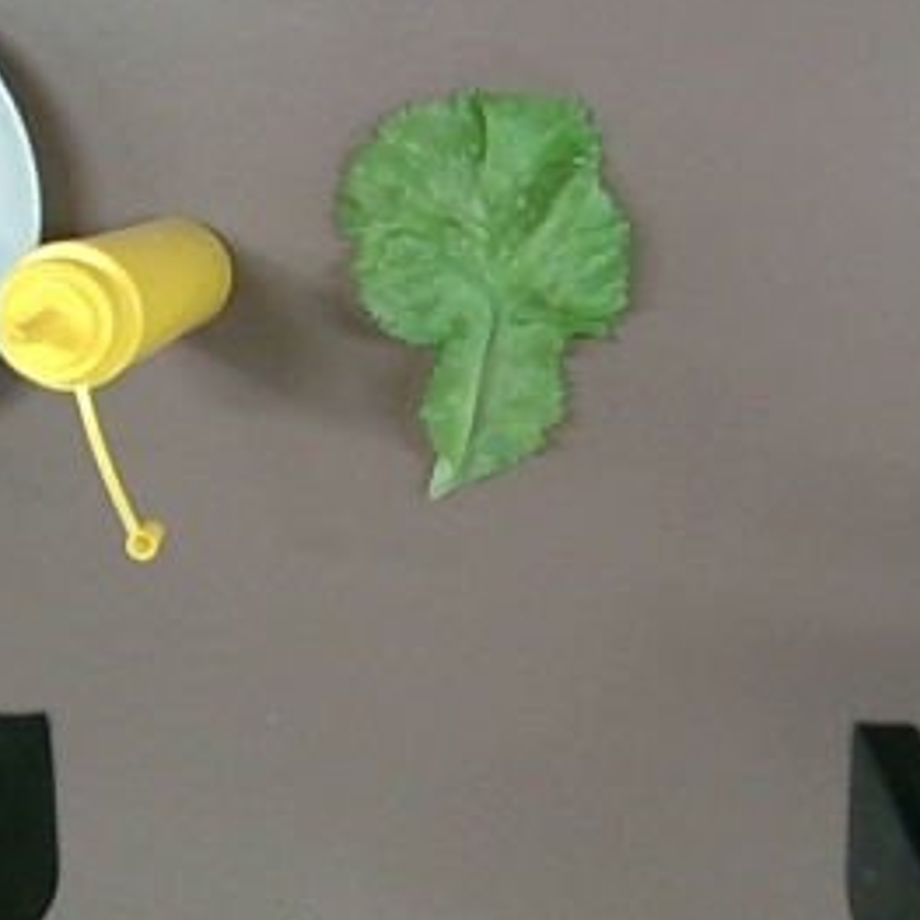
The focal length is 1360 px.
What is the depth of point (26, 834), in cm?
14.4
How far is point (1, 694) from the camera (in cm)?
58.9
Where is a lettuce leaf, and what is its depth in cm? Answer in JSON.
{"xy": [487, 229], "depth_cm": 55.5}
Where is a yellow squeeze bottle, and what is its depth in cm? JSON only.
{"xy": [92, 306], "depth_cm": 42.2}
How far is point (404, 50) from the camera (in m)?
0.560
